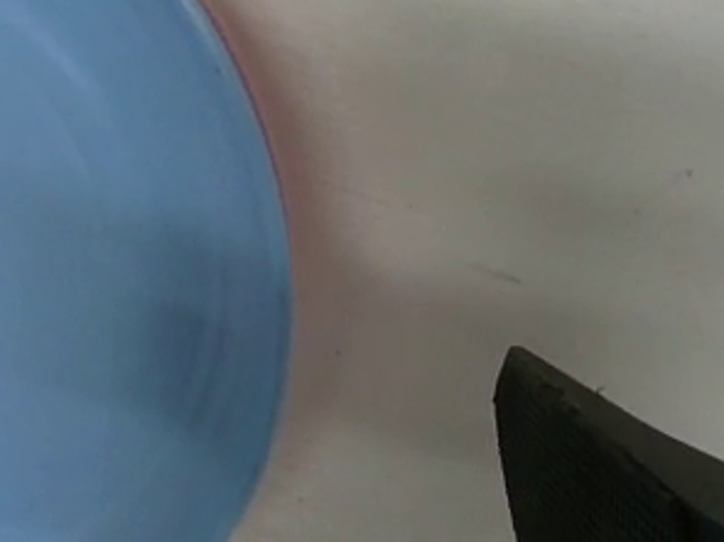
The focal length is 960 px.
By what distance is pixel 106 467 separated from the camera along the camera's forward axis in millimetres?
217

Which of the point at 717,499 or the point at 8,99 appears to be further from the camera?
the point at 8,99

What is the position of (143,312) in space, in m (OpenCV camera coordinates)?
(-0.048, 0.009, 0.206)

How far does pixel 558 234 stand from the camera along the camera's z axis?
0.207 metres

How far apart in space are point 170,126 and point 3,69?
0.040 meters

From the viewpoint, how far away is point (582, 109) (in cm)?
19.9

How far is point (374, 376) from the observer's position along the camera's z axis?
0.726 ft

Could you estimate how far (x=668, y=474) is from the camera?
0.097m

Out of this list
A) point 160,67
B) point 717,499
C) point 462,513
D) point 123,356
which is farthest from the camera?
point 462,513

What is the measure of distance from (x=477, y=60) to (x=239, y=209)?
0.057 meters

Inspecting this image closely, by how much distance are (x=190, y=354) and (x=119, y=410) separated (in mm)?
25

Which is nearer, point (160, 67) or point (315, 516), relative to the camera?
point (160, 67)

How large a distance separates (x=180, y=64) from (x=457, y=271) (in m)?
0.074

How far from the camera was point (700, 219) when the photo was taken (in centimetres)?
20.4

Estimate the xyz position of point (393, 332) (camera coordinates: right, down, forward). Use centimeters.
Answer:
(0.7, 1.4, 21.7)

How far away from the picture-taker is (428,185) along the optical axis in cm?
20.6

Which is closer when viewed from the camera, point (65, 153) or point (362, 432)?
point (65, 153)

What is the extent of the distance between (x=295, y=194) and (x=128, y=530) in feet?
0.276

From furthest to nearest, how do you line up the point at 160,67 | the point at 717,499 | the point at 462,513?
1. the point at 462,513
2. the point at 160,67
3. the point at 717,499

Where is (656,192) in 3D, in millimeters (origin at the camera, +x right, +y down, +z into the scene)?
(60, -16, 203)

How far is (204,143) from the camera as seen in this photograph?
18.8 centimetres

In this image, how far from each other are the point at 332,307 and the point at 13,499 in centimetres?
9.0

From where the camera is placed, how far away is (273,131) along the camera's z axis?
0.670ft
